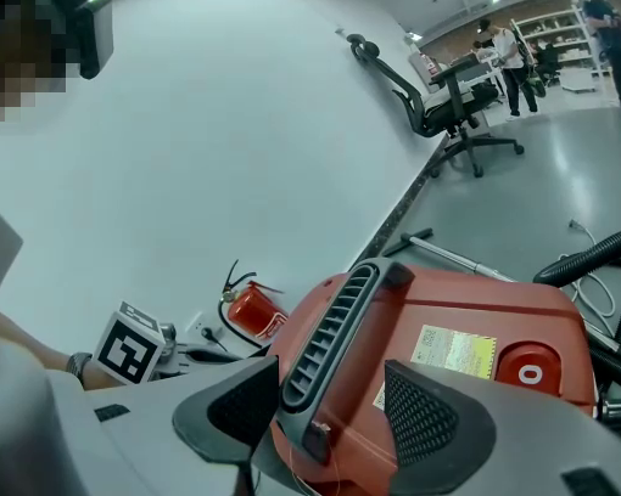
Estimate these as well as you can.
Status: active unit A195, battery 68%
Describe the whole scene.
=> A red machine with a grey handle and a black hose sits on a grey floor by a white wall, with a gripper's fingers in front of it. A red fire extinguisher and a marker cube held up by someone's arm are to the left. An office chair, people and shelves are in the background.
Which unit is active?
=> The active unit is A195.
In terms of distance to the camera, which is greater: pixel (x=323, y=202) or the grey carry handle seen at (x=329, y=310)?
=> pixel (x=323, y=202)
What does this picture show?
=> A gripper's two dark fingertips are in front of a red machine with a grey handle, next to a white wall in a workspace.
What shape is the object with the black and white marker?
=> A cube.
